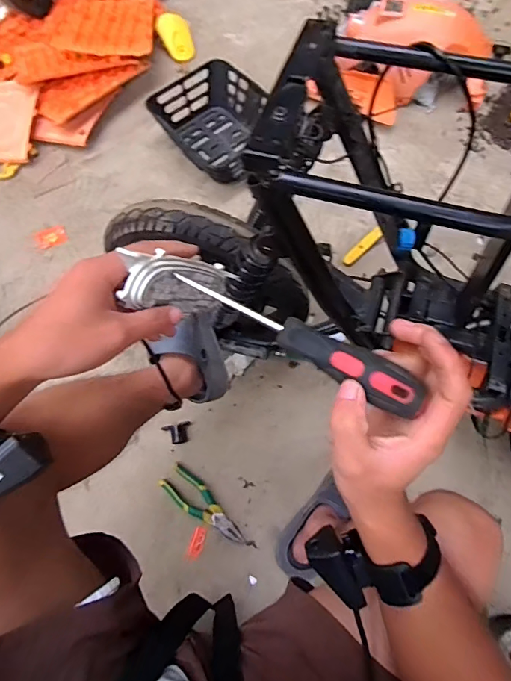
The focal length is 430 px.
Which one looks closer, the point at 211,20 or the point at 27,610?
the point at 27,610

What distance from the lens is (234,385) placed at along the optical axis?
3.085 feet

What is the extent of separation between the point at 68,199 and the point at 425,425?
1.152m

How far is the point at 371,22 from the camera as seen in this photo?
1.126 m

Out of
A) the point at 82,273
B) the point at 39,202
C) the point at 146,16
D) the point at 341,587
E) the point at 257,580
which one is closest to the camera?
the point at 82,273

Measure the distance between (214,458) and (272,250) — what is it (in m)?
0.546

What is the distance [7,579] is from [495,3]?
6.383 feet

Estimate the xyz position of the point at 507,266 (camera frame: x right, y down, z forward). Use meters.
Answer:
(0.617, -0.180, 1.044)

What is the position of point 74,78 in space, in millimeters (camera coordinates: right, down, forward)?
(-515, -747, 1214)

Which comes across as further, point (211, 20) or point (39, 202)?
point (211, 20)

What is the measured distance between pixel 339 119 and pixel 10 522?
0.540 meters

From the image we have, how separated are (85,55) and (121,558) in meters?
1.321

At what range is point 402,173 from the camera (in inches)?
45.04

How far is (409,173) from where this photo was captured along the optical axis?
3.751 ft

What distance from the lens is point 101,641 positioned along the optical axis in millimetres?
407

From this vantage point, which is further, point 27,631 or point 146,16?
point 146,16

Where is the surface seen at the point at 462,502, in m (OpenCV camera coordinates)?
(0.212, 0.167, 0.438)

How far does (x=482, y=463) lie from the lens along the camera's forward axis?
85.1 cm

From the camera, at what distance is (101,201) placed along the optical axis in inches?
45.55

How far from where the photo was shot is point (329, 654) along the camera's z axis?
0.414 metres

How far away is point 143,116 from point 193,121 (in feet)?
0.505

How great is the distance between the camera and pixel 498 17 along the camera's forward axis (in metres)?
1.390

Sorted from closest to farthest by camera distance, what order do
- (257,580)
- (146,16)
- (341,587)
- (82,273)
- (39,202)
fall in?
(82,273), (341,587), (257,580), (39,202), (146,16)
